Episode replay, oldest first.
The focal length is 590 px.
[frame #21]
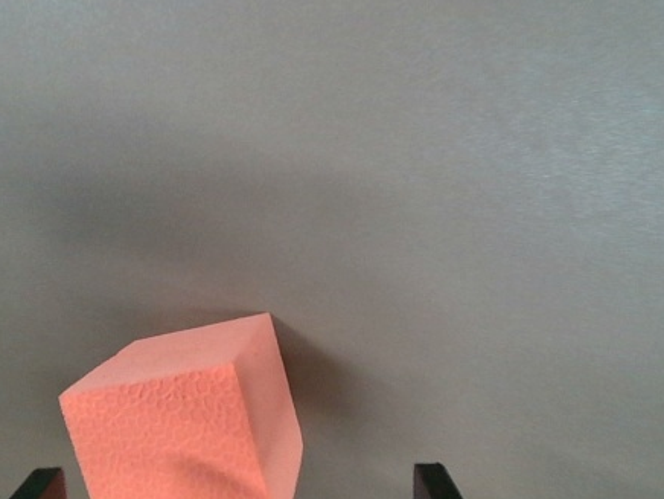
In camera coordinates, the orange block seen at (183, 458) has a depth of 16.8 centimetres.
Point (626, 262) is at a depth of 21.5 centimetres.
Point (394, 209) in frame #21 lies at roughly 21.9 centimetres from the camera.
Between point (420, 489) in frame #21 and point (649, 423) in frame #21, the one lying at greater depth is point (649, 423) in frame #21.
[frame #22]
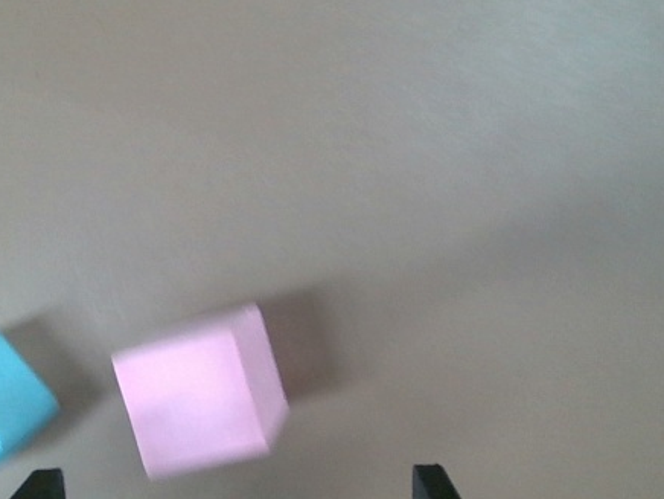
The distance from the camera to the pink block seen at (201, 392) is 26.6 centimetres.
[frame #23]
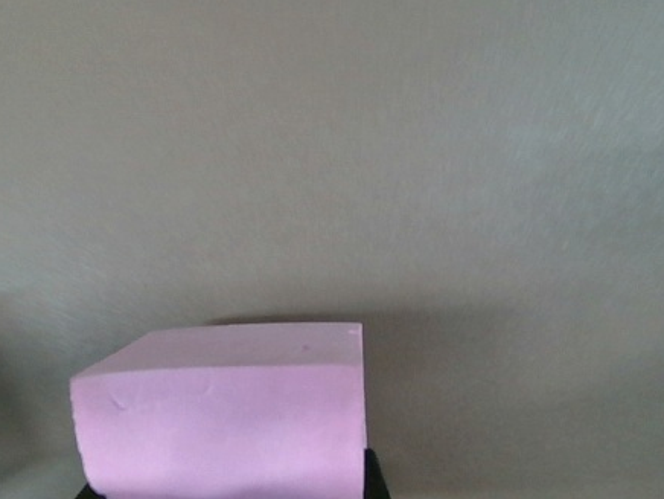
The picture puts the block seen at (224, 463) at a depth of 12.1 centimetres.
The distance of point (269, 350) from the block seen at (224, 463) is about 2.9 centimetres.
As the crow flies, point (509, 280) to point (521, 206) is 2.3 centimetres.
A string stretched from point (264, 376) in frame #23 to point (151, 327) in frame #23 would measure 9.5 centimetres.
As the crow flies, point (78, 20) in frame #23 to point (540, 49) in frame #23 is 15.6 centimetres.
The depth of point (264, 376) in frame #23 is 11.9 centimetres.
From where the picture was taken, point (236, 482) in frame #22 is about 33.5 centimetres away.
